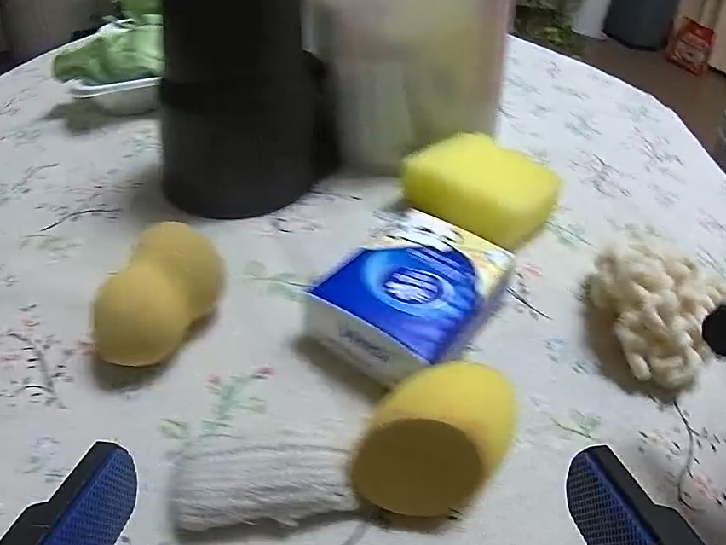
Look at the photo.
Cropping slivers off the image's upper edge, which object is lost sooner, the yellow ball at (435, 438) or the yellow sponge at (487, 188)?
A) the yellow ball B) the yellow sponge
B)
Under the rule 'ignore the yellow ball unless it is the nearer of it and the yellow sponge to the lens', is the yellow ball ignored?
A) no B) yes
A)
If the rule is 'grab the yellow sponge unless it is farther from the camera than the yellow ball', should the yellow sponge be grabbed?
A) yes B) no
B)
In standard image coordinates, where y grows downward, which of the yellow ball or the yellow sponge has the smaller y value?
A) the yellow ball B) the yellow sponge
B)
